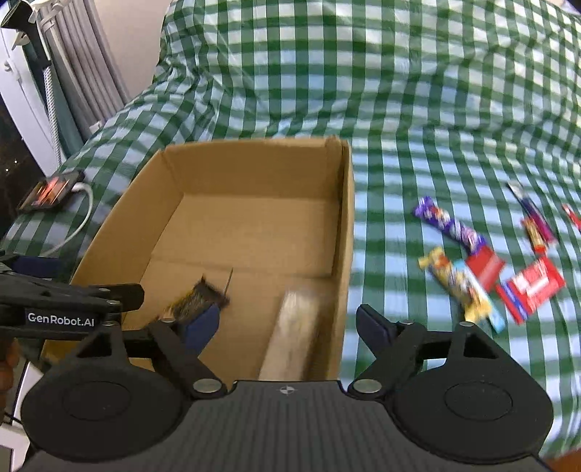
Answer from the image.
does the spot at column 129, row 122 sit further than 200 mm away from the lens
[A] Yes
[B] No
A

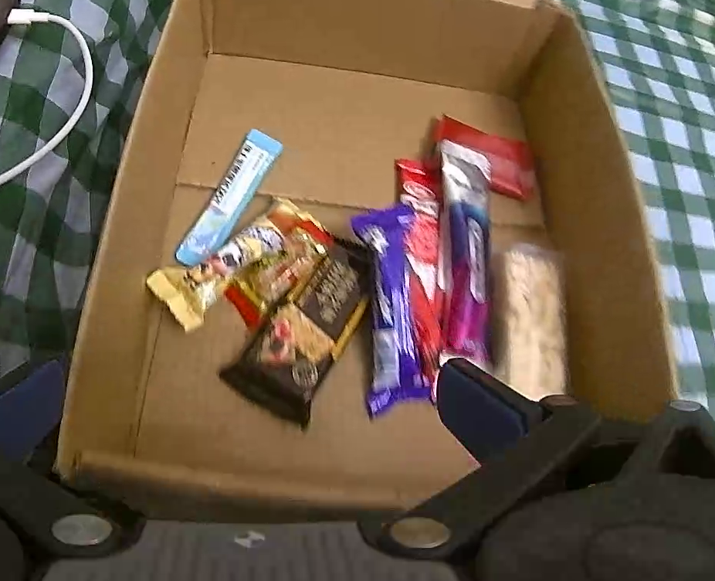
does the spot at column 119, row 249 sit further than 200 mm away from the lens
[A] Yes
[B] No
A

